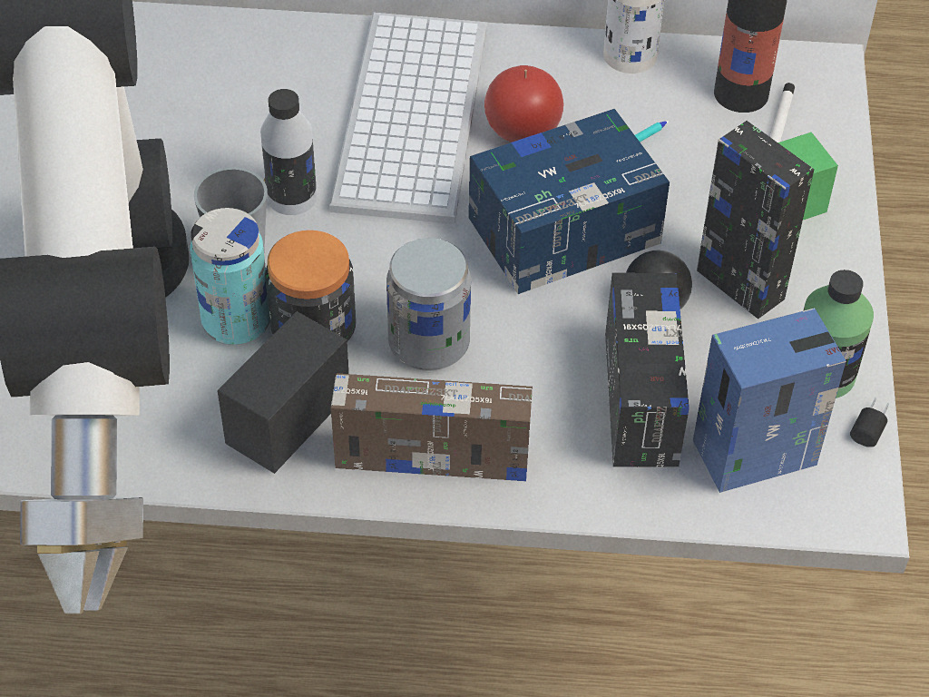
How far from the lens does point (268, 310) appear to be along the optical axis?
5.786 ft

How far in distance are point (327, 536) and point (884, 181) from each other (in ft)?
3.87

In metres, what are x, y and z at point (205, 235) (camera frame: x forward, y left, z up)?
(1.695, 0.239, 0.104)

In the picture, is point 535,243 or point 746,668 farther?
point 746,668

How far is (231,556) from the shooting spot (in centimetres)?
266.7

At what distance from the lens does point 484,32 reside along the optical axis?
2052mm

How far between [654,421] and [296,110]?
1.561 feet

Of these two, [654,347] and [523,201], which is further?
[523,201]

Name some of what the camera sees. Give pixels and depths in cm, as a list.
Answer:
- jar [311,281]: 170.2 cm

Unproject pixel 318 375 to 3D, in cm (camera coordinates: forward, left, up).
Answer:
(166.7, 13.2, -2.4)

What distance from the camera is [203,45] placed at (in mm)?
2051

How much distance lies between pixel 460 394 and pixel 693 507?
0.24 m

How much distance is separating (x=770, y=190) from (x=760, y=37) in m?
0.29

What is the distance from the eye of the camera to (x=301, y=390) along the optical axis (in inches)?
65.03

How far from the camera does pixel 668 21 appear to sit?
2097 mm

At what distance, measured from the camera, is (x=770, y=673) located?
2.56 m

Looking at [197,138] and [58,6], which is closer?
[58,6]

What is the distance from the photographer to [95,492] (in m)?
1.35
